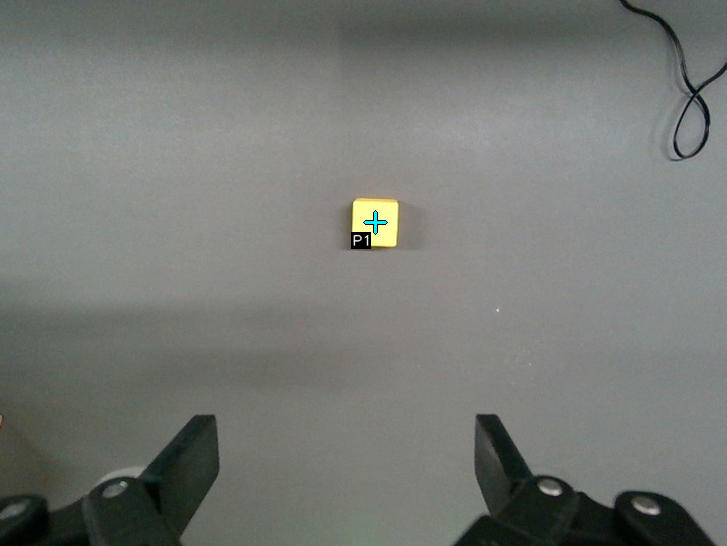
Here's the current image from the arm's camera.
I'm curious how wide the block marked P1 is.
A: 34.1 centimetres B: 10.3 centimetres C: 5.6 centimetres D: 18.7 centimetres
C: 5.6 centimetres
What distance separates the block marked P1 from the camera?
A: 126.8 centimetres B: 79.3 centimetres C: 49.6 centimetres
C: 49.6 centimetres
